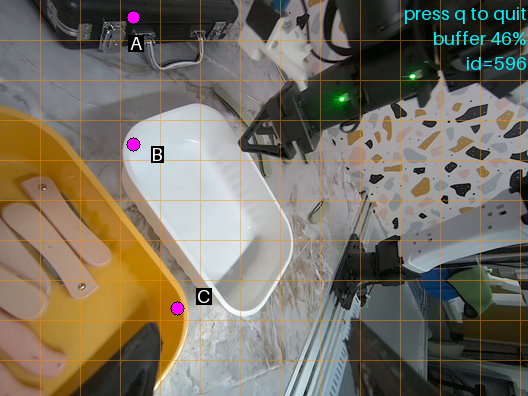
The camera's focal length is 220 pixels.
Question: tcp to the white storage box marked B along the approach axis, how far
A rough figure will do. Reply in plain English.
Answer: About 7 in, forward only.

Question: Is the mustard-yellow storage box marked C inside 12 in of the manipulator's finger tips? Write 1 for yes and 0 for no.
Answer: 1

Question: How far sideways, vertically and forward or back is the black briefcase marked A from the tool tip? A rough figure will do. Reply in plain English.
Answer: The move is 6 in left, 6 in up and 11 in forward.

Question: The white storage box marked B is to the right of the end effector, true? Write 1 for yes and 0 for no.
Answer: 0

